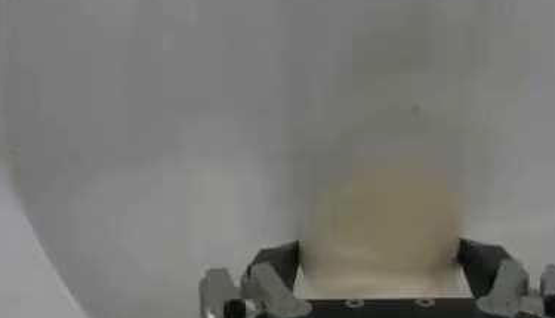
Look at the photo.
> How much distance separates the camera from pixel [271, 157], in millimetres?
Approximately 224 mm.
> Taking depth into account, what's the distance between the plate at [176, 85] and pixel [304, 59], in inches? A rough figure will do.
Approximately 2 in.
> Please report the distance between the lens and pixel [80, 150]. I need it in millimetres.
Somewhere near 210 mm.
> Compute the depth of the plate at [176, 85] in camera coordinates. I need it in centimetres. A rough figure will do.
Somewhere near 21 cm.
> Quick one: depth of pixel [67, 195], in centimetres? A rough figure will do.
Looks like 21 cm.
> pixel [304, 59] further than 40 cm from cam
no
